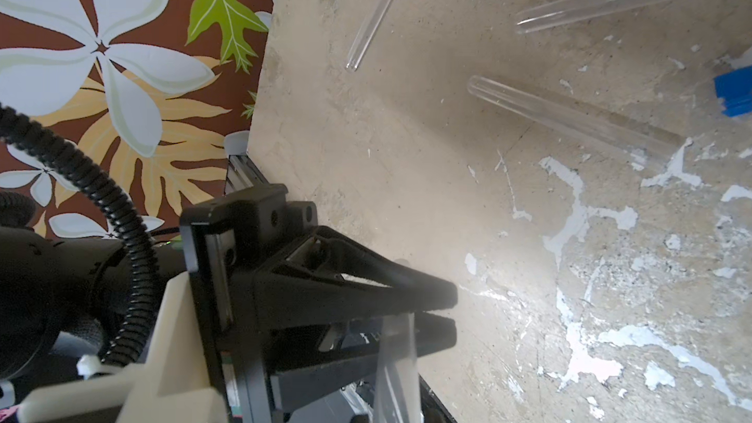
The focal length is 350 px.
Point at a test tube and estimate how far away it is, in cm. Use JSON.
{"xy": [629, 145], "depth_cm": 21.3}
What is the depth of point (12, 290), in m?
0.123
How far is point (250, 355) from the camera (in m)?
0.136
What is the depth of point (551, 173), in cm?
25.1
